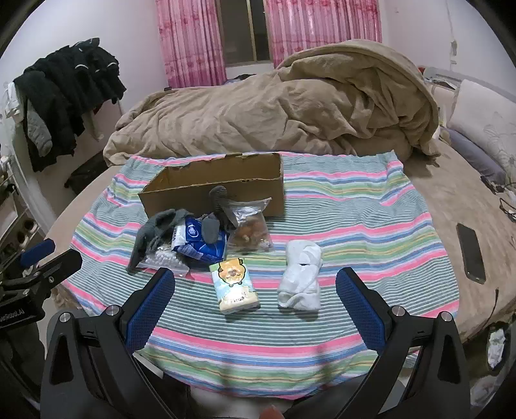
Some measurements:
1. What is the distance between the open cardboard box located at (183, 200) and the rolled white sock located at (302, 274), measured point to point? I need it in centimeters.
21.4 cm.
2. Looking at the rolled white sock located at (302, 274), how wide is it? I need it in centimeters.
4.1 cm.
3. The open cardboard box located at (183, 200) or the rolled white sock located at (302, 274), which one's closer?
The rolled white sock.
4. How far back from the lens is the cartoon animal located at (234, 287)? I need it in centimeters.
22.0 cm.
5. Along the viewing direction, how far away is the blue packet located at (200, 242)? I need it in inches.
9.9 in.
